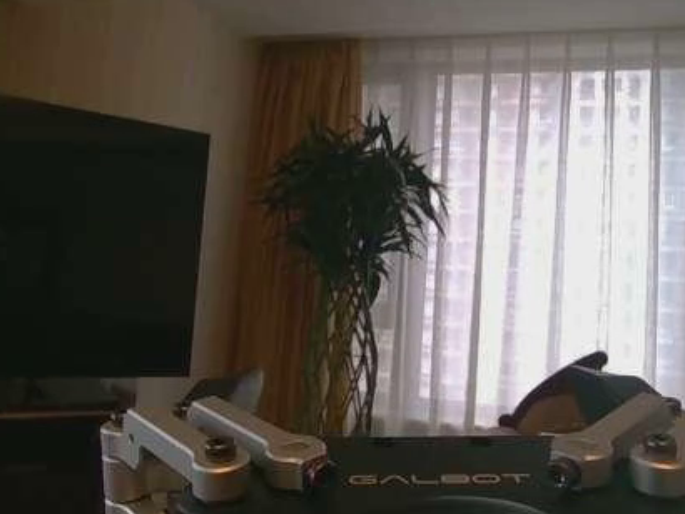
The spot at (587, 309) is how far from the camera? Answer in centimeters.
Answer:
around 289.3 centimeters
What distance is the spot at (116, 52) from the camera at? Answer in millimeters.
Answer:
around 2729 millimeters
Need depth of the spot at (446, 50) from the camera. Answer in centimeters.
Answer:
around 318.3 centimeters
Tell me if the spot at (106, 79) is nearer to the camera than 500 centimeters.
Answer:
yes
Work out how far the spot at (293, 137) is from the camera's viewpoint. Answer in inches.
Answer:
around 127.0 inches
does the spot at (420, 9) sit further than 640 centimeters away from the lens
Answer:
no
